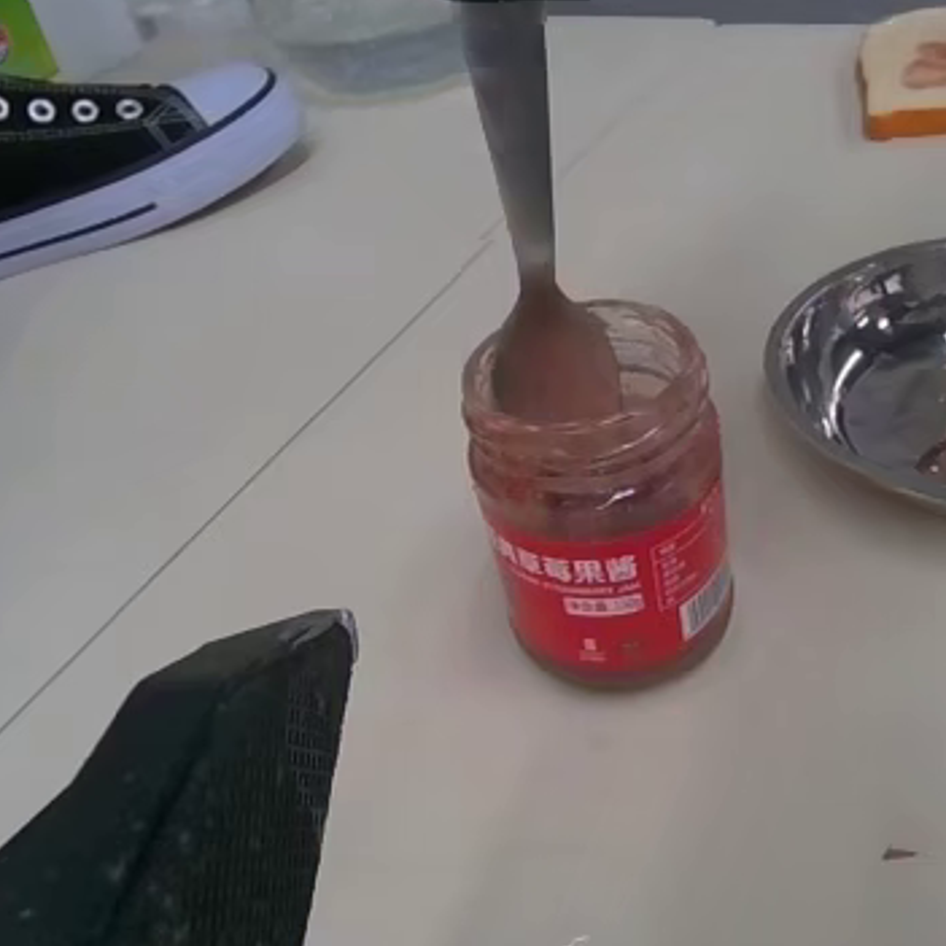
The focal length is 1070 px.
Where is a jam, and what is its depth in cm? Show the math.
Pixel: (599, 508)
Edges: (490, 522), (721, 469)
Apparent size = √((721 − 490)² + (522 − 469)²) = 237 px
Real size ≈ 5.0 cm
Depth = focal length × real size / apparent size = 1070 × 5.0 / 237 = 22.6 cm
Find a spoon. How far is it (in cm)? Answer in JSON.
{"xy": [559, 373], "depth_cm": 20.9}
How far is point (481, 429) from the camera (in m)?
0.217
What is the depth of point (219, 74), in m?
0.530
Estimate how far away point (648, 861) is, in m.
0.224
